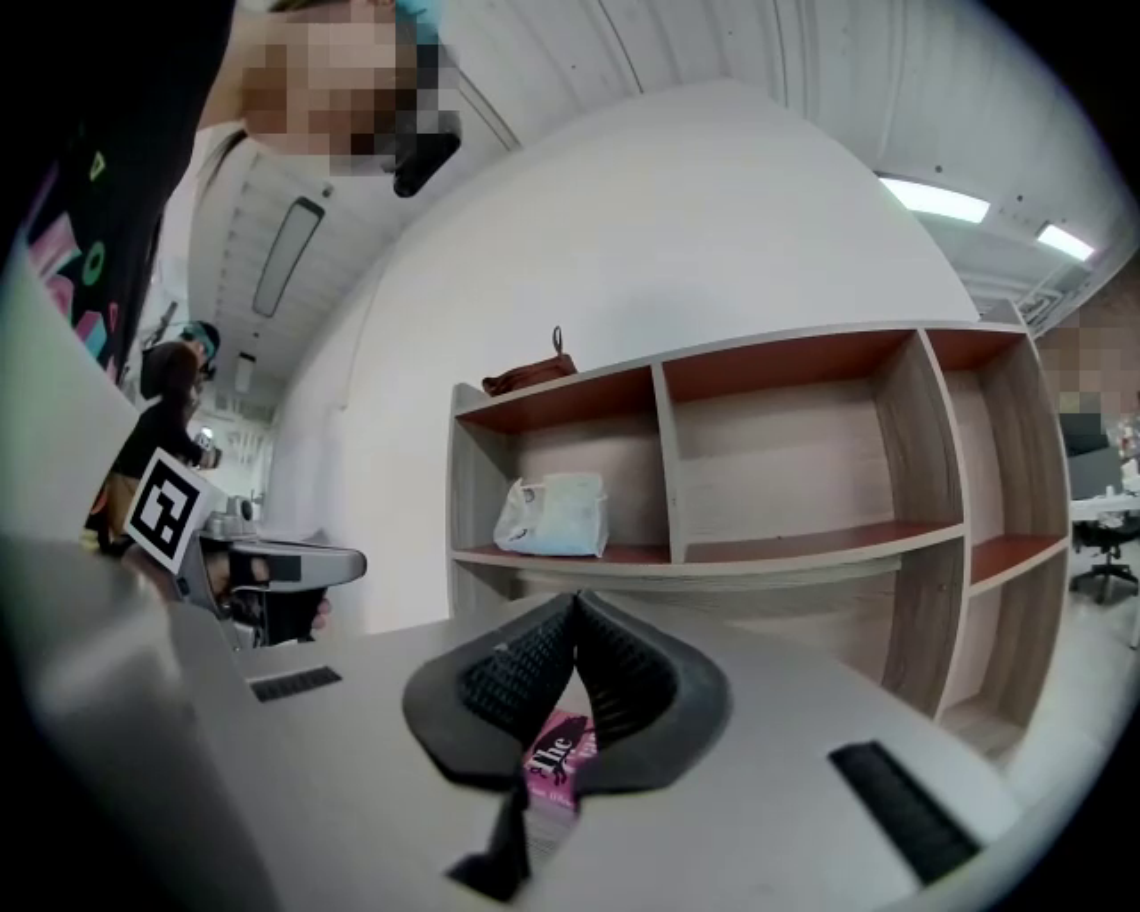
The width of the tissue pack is 9.5 centimetres.
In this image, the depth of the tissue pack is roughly 30.9 centimetres.
